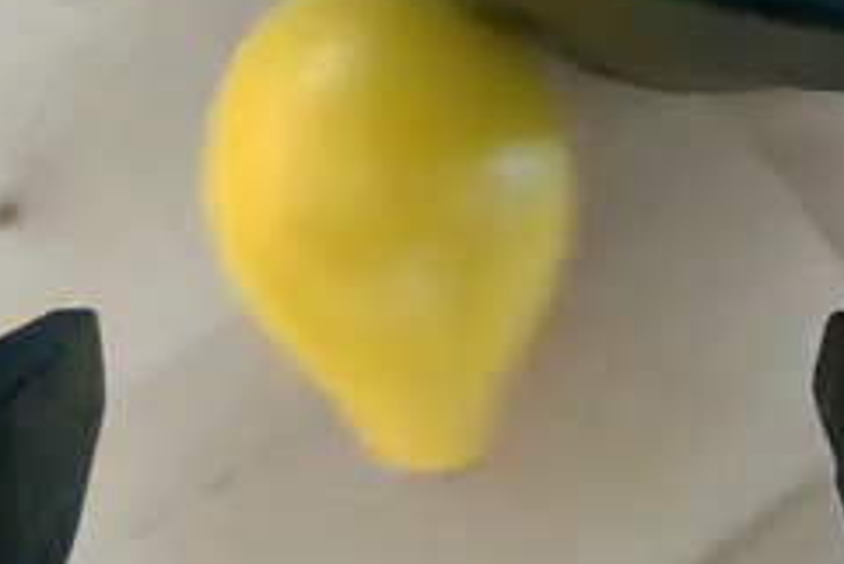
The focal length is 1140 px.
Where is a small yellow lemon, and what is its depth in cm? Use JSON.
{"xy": [390, 197], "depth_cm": 13.2}
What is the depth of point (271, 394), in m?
0.165
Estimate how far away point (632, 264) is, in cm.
16.1
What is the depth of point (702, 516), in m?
0.154
